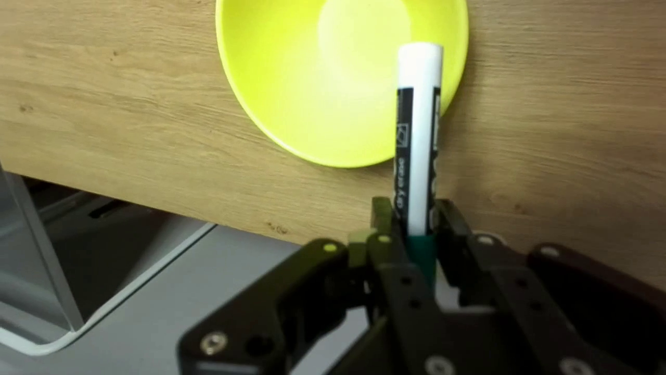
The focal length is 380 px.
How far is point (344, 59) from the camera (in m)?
0.32
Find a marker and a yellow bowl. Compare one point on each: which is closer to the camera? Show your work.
Marker: pixel (419, 55), depth ≈ 14.3 cm
Yellow bowl: pixel (308, 50), depth ≈ 32.0 cm
Comparison: 14.3 < 32.0
Closer to the camera: marker
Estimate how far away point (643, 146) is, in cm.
27.0
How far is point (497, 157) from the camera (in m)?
0.31
